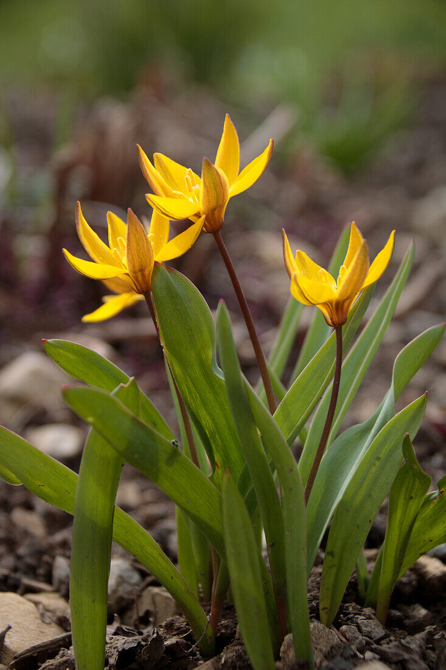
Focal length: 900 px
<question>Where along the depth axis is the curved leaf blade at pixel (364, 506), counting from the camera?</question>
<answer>398 mm</answer>
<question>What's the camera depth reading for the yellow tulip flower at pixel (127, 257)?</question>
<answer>376 mm</answer>
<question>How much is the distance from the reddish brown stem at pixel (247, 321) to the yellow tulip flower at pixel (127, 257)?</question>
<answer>59 mm</answer>
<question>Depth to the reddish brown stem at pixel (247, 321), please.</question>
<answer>392 mm</answer>
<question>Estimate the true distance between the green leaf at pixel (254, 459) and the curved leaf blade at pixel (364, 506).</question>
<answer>62 mm</answer>
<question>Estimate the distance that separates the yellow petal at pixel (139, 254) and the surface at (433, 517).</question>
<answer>179 mm</answer>
